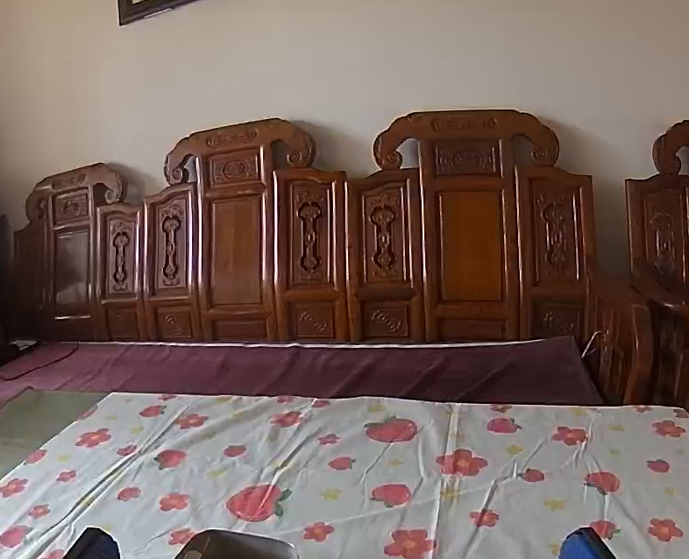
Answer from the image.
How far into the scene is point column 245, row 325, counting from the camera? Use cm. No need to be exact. 165 centimeters
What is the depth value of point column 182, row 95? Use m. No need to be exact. 1.70 meters
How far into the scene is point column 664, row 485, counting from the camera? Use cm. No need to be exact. 57 centimeters
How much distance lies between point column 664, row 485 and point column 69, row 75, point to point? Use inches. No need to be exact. 86 inches
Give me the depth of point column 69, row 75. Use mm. 1796 millimeters
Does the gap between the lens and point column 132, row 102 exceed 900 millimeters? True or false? True
